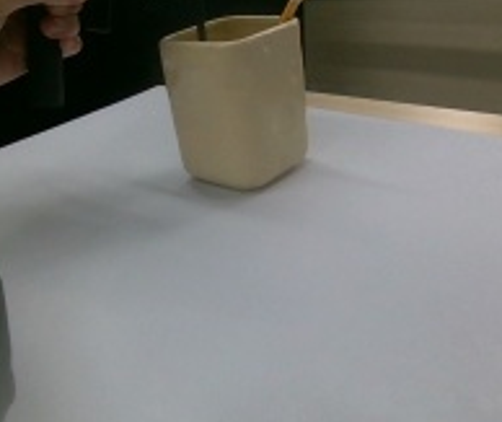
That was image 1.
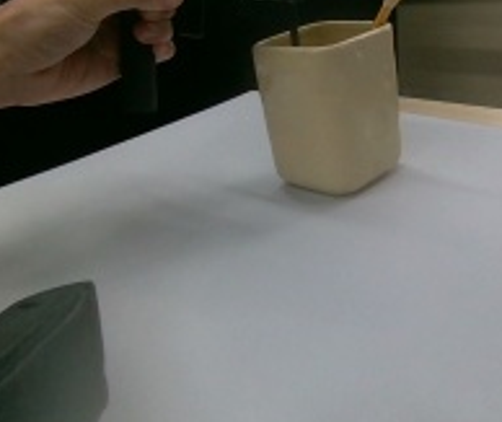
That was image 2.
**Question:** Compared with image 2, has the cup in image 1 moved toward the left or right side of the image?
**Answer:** left

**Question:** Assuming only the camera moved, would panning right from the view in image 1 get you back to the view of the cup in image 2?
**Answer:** no

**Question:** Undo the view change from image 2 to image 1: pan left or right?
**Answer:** left

